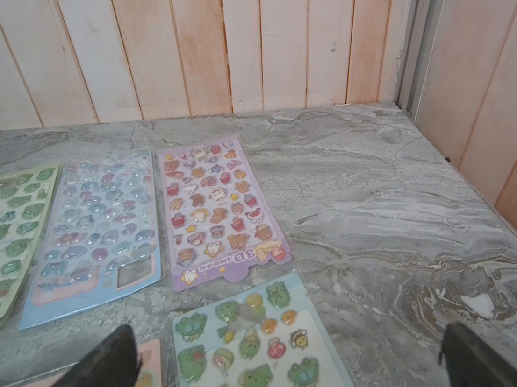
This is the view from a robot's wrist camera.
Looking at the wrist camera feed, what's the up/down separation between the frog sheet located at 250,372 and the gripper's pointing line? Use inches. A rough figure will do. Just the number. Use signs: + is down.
4
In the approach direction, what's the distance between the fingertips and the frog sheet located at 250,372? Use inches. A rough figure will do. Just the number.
2
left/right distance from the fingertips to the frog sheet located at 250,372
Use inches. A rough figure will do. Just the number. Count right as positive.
-1
